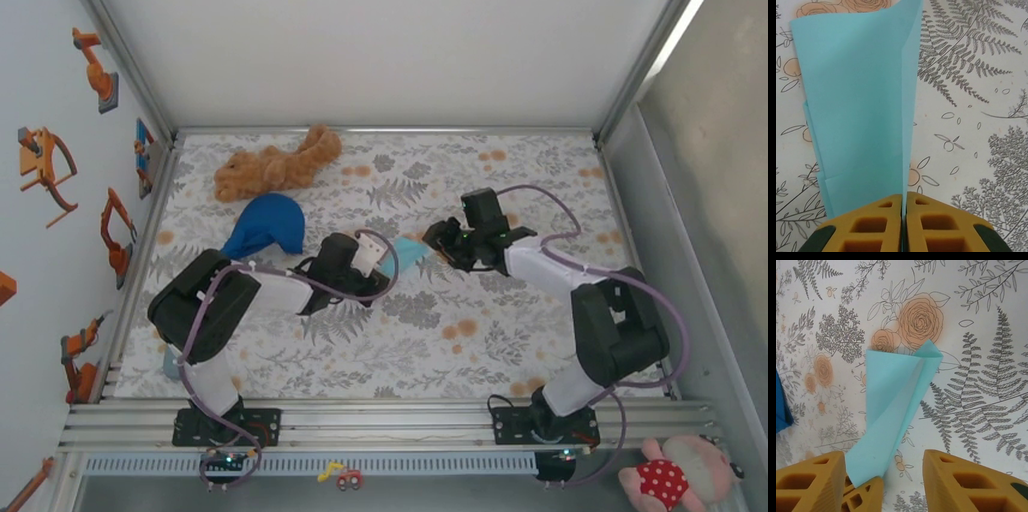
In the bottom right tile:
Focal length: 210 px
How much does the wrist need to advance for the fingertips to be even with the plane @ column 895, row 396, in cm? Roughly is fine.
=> 9 cm
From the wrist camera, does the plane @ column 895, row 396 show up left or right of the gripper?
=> right
